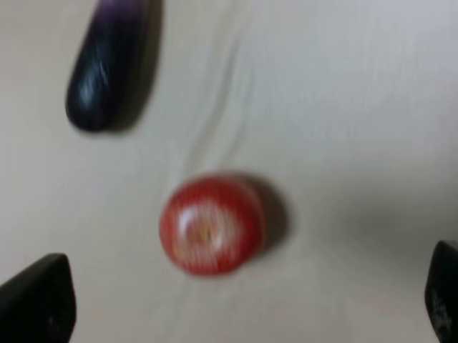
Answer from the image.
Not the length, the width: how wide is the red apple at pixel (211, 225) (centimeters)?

7.0

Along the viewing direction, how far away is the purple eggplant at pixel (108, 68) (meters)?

0.311

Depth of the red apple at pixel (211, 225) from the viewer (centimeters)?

27.4

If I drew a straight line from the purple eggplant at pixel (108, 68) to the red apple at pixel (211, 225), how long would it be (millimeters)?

136

